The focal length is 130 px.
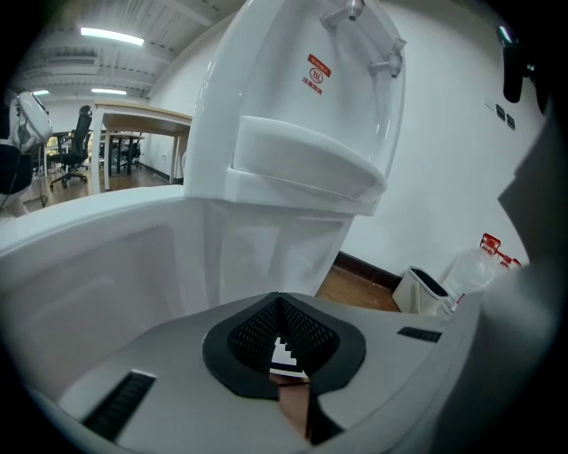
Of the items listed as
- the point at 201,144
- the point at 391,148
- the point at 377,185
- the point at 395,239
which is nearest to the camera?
the point at 201,144

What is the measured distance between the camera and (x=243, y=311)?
0.249ft

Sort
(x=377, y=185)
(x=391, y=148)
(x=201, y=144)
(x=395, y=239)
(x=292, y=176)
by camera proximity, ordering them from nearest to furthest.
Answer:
(x=201, y=144) < (x=292, y=176) < (x=377, y=185) < (x=391, y=148) < (x=395, y=239)

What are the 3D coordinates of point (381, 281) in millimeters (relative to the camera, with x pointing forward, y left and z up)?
(645, -583, -332)

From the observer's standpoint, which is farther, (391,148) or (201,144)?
(391,148)

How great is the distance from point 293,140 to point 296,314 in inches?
4.33

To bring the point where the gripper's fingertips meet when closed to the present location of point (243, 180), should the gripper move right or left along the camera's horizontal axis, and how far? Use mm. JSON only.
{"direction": "left", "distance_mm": 33}

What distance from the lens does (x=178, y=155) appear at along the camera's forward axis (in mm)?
1380

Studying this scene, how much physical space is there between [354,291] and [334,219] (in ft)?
1.84

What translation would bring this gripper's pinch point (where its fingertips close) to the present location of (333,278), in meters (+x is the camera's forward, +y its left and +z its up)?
(0.535, -0.260, -0.228)

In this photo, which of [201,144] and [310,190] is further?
[310,190]

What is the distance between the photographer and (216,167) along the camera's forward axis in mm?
74

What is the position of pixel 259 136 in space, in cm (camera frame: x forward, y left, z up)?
(6.9, 1.3, 5.2)

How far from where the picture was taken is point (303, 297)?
95 millimetres

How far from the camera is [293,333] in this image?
0.263ft

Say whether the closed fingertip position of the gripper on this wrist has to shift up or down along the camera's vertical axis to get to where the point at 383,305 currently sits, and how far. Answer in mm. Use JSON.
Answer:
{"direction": "down", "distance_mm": 346}

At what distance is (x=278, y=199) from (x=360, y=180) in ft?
0.25

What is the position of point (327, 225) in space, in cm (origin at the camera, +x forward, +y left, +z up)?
(23.4, -8.3, -0.1)

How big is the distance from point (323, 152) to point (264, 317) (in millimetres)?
116

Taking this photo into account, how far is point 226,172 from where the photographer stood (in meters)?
0.08

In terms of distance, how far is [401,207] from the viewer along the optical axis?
1.783ft

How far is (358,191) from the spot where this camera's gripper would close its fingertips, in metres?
0.12

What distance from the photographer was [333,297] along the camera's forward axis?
0.53 meters

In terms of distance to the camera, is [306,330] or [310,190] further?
[310,190]

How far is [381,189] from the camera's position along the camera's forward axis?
0.456ft

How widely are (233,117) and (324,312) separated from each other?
0.436ft
